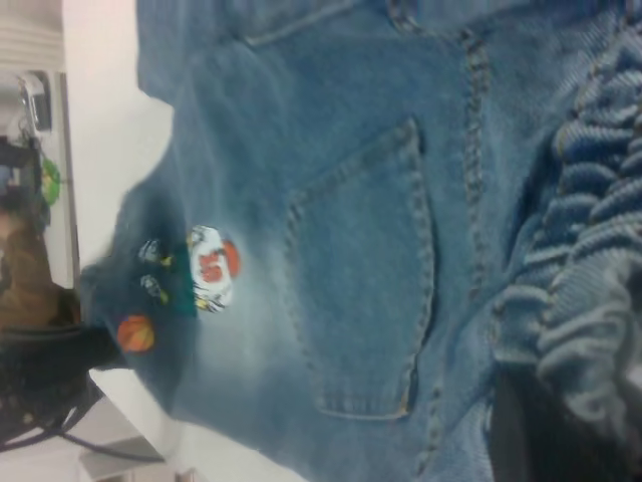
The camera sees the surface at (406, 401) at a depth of 26 centimeters.
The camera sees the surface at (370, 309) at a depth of 28 centimeters.
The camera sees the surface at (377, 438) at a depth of 28 centimeters.
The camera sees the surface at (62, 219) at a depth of 172 centimeters.
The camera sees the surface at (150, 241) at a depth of 51 centimeters.
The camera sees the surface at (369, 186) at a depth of 27 centimeters.
